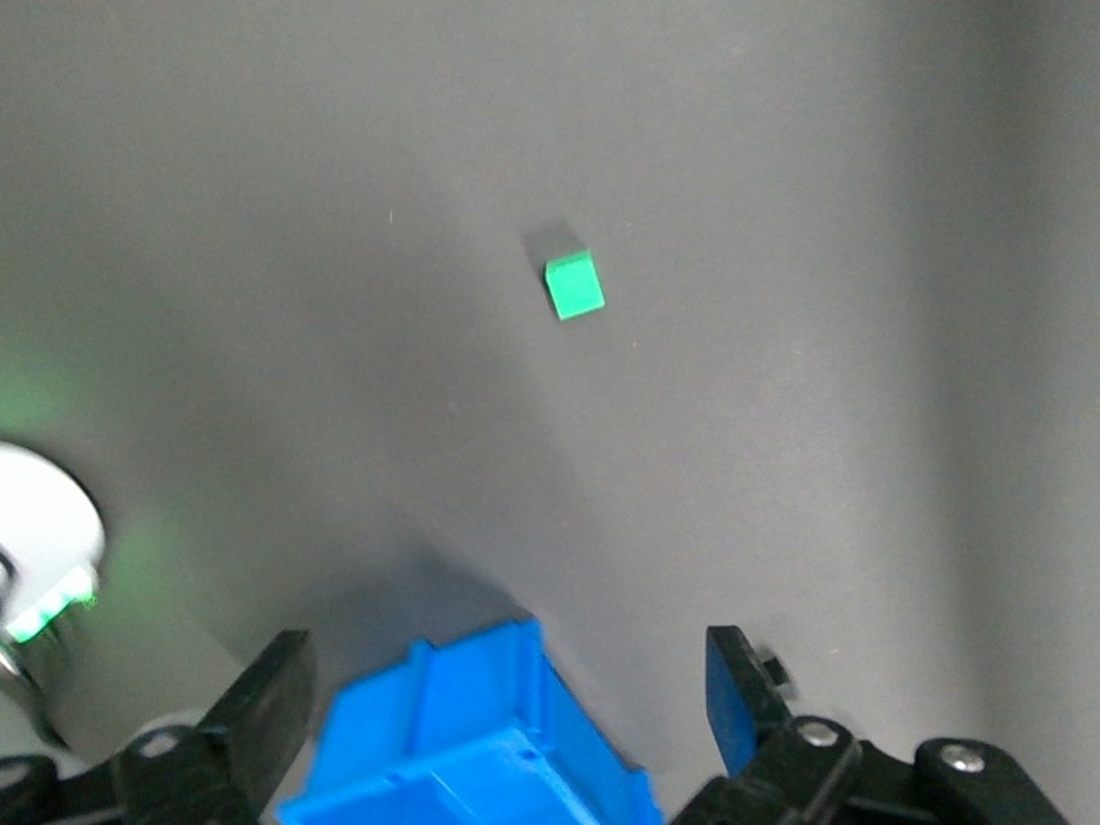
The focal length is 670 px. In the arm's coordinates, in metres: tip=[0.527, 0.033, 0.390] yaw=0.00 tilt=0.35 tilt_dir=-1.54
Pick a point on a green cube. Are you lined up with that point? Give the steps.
Green cube: at (573, 287)
Spot straight below the gripper: (534, 285)
Gap right in the picture ≈ 0.030 m
Gap up in the picture ≈ 0.003 m
Picture right, in the arm's axes = (cos(yaw), sin(yaw)) = (cos(0.00), sin(0.00)) = (1.000, 0.000)
Picture up, in the arm's axes = (-sin(yaw), cos(yaw)) = (0.000, 1.000)
Move = gap right × picture right + gap up × picture up = 0.030 × (1.000, 0.000) + 0.003 × (0.000, 1.000) = (0.030, 0.003) m
New position = tip + move = (0.527, 0.033) + (0.030, 0.003) = (0.557, 0.036) m
Length of the move = √(0.030² + 0.003²) = 0.030 m
Lined up (within 0.02 m)? 0.030 ≥ 0.02, so no
